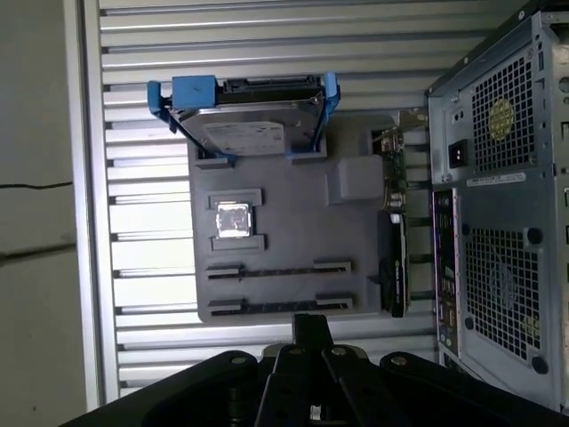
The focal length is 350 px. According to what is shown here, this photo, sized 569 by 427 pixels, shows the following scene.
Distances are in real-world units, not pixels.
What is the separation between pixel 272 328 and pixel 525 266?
0.24m

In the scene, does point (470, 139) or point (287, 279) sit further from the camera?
point (287, 279)

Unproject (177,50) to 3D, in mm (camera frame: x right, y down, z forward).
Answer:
(-114, -177, 369)

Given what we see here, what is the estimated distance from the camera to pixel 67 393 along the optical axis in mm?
1163

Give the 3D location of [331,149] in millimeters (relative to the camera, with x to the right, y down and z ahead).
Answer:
(48, -71, 364)

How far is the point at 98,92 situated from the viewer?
1.207 ft

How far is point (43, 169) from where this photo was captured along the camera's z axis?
1152mm

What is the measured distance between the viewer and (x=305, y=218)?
0.36 meters

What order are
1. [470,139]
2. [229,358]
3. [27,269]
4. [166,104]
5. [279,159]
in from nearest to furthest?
1. [229,358]
2. [166,104]
3. [470,139]
4. [279,159]
5. [27,269]

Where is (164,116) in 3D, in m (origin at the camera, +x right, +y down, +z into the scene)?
(-0.078, -0.065, 0.226)

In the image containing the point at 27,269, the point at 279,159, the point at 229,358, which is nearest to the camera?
the point at 229,358

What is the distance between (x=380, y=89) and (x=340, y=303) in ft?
0.74

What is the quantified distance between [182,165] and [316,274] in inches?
7.08

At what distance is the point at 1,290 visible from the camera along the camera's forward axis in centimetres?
116.1

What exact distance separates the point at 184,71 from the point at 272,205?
0.556 ft

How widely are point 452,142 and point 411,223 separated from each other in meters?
0.09

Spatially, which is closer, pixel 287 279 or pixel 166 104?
pixel 166 104

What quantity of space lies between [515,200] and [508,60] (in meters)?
0.11

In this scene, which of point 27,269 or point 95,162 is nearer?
point 95,162

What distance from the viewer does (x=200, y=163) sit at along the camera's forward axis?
0.33 metres

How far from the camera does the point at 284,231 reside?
0.36 metres

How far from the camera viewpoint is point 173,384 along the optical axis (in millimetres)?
93

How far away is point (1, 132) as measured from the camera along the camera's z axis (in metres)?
1.15
